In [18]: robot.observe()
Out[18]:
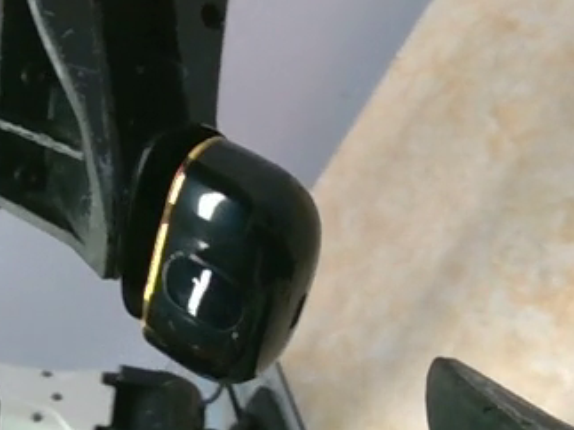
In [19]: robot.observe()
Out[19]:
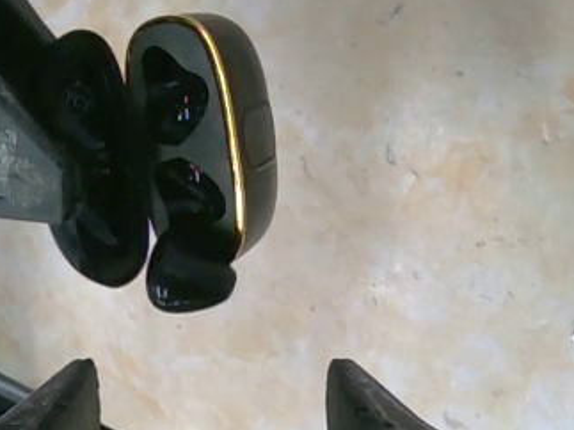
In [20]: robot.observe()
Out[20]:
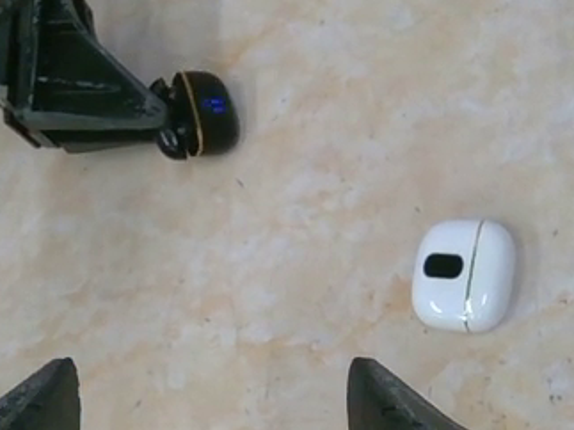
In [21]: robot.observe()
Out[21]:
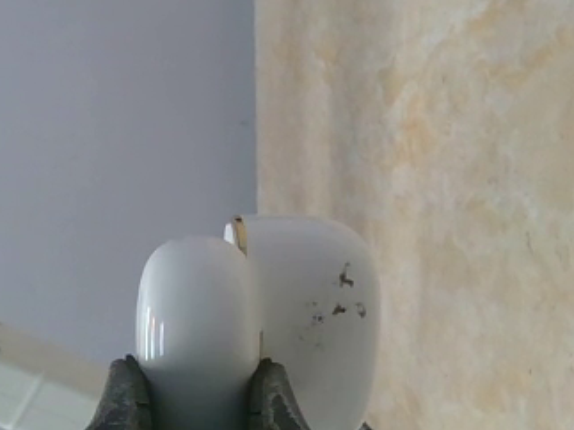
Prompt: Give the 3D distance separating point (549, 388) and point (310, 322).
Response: approx 24 cm

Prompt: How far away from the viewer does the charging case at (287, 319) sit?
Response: I'd estimate 15 cm.

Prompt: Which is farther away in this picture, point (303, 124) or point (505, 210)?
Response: Point (303, 124), I'd say.

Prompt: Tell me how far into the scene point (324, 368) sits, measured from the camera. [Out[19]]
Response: Point (324, 368) sits about 33 cm away.

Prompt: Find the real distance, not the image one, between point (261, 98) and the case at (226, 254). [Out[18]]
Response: Roughly 63 cm.

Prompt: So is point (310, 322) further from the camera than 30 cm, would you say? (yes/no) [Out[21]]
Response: no

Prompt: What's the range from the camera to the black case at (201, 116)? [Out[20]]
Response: Its depth is about 46 cm.

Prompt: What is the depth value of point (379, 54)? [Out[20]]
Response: Roughly 45 cm from the viewpoint.

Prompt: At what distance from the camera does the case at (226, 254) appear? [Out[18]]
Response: Depth: 15 cm.

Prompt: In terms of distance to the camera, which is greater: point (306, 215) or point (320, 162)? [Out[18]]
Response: I think point (320, 162).

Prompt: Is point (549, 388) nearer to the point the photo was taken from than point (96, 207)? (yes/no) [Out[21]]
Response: yes

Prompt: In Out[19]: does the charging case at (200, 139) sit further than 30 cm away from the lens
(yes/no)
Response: no

